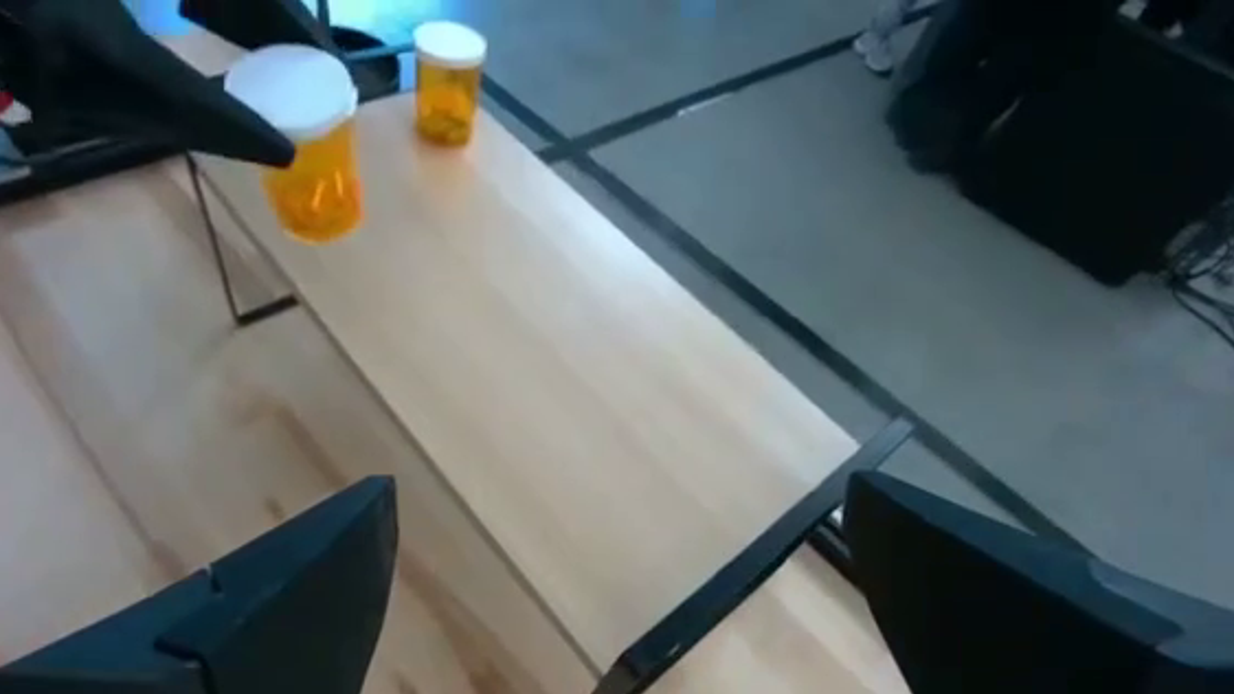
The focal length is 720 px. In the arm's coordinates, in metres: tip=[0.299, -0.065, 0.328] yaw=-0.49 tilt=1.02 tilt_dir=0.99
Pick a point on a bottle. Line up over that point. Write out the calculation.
Bottle: pixel (304, 150)
Where the gripper would land: below the picture
Gap right in the picture ≈ -0.099 m
Gap up in the picture ≈ 0.174 m
Picture right, in the arm's axes = (cos(yaw), sin(yaw)) = (cos(-0.49), sin(-0.49)) = (0.882, -0.471)
Picture up, in the arm's axes = (-sin(yaw), cos(yaw)) = (0.471, 0.882)
Move = gap right × picture right + gap up × picture up = -0.099 × (0.882, -0.471) + 0.174 × (0.471, 0.882) = (-0.005, 0.200) m
New position = tip + move = (0.299, -0.065) + (-0.005, 0.200) = (0.294, 0.135) m
Length of the move = √((-0.005)² + 0.200²) = 0.200 m
Lined up before moving (within 0.02 m)? 0.200 ≥ 0.02, so no
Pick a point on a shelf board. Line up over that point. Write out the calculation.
Shelf board: pixel (576, 376)
Where the gripper would land: below the picture
Gap right in the picture ≈ 0.020 m
Gap up in the picture ≈ 0.185 m
Picture right, in the arm's axes = (cos(yaw), sin(yaw)) = (cos(-0.49), sin(-0.49)) = (0.882, -0.471)
Picture up, in the arm's axes = (-sin(yaw), cos(yaw)) = (0.471, 0.882)
Move = gap right × picture right + gap up × picture up = 0.020 × (0.882, -0.471) + 0.185 × (0.471, 0.882) = (0.105, 0.154) m
New position = tip + move = (0.299, -0.065) + (0.105, 0.154) = (0.404, 0.089) m
Length of the move = √(0.105² + 0.154²) = 0.186 m
Lined up before moving (within 0.02 m)? 0.186 ≥ 0.02, so no
